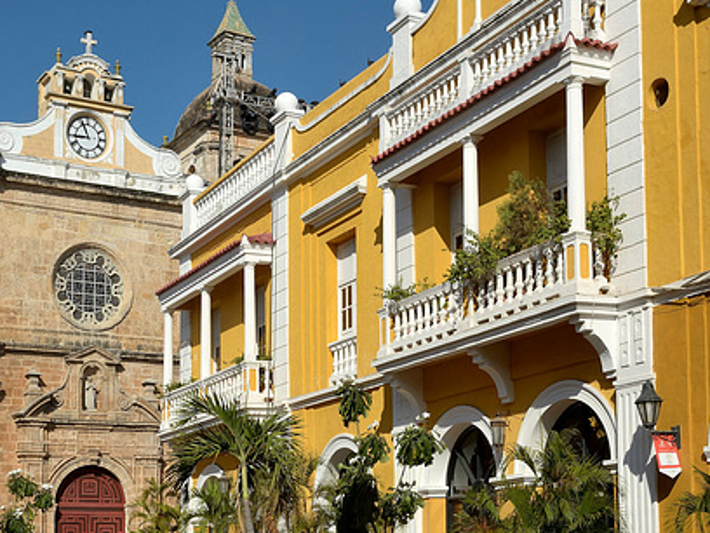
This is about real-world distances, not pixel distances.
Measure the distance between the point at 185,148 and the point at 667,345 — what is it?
38517 millimetres

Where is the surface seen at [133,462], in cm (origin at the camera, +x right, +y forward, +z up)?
(-682, 4000, -602)

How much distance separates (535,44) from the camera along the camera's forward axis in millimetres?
15313

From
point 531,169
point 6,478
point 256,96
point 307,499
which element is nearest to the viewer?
point 531,169

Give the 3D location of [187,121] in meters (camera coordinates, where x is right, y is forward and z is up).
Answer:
(-6.66, 52.13, 5.76)

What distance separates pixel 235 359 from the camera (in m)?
23.8

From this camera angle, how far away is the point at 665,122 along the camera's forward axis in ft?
45.4

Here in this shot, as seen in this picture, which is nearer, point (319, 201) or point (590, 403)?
point (590, 403)

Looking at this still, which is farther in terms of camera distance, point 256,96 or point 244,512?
point 256,96

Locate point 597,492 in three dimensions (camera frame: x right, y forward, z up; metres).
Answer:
(2.58, 14.01, -2.39)

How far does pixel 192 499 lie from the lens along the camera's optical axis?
2716 centimetres

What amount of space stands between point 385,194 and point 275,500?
16.5 feet

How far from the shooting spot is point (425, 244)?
18.5 meters

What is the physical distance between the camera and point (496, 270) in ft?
50.4

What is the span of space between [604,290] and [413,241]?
16.3 ft

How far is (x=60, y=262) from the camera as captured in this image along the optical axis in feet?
133

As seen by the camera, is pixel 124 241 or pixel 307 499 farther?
pixel 124 241

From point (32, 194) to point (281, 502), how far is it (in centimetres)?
2255

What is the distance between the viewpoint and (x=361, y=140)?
66.8 feet

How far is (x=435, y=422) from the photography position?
1780 cm

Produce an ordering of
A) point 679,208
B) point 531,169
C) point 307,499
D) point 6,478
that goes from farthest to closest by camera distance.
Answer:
point 6,478, point 307,499, point 531,169, point 679,208

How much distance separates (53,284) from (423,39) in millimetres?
23795

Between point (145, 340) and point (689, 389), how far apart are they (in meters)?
30.1
